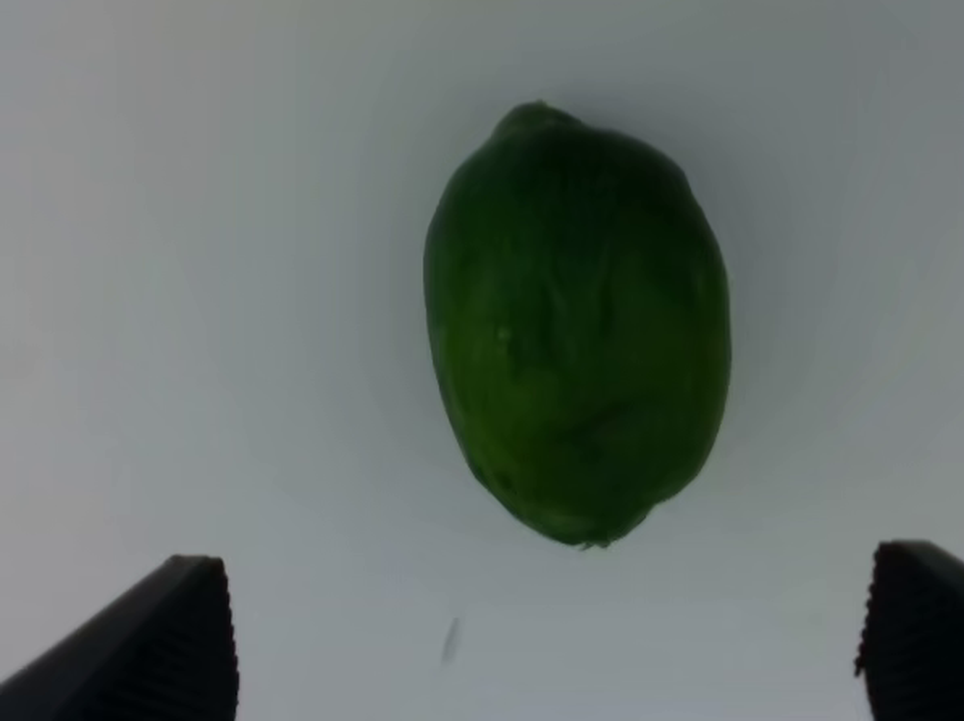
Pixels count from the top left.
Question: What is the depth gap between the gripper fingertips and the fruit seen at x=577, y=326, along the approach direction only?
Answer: 5 centimeters

